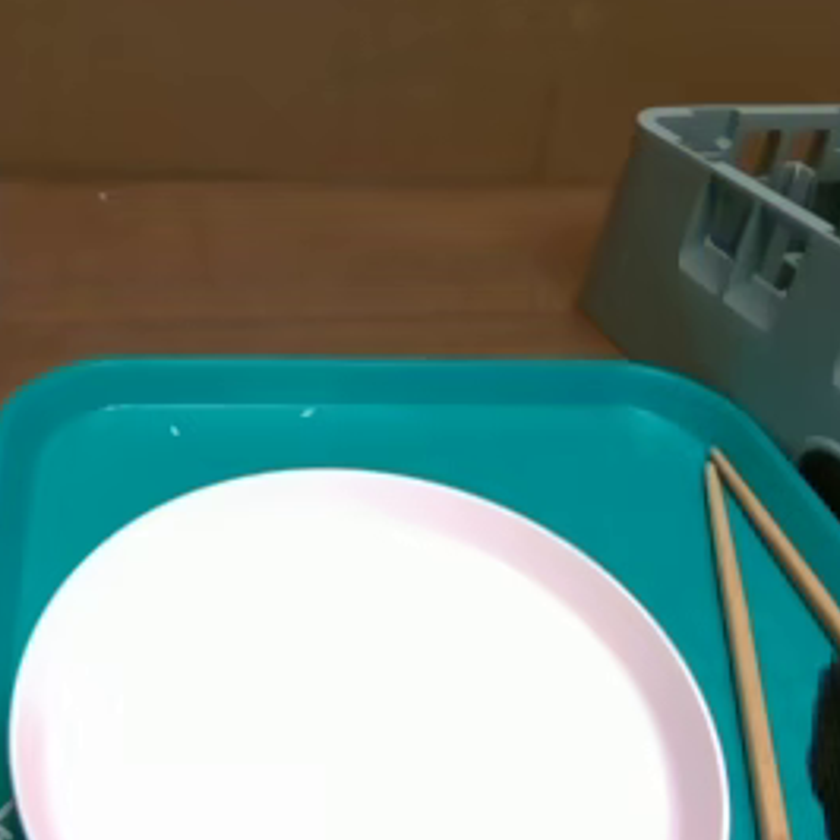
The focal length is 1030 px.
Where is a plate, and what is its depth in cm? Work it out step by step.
Location: (358, 696)
Opposite edges: (17, 680), (693, 680)
Apparent size = 693 - 17 = 676 px
Physical size ≈ 18.7 cm
Distance from the camera = focal length · physical size / apparent size = 1030 · 18.7 / 676 = 28.5 cm
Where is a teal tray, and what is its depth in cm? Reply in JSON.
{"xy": [573, 437], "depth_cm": 42.2}
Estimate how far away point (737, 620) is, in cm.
33.8
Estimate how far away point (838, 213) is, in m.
0.555
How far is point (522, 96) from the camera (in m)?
0.632
